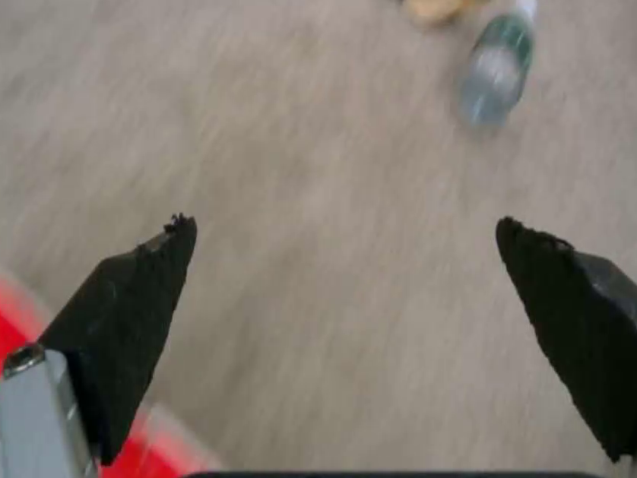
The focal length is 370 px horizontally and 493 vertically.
[request] Check the photo: how much farther is point column 471, row 256 than point column 99, row 326 (centimeters)?
[reply] 25.3 centimetres
[request] Could you work out the distance between point column 632, row 400 and point column 471, row 256 (centimeters)?
[reply] 25.9 centimetres
[request] More than 10 centimetres between the camera and point column 343, row 288?
[reply] yes
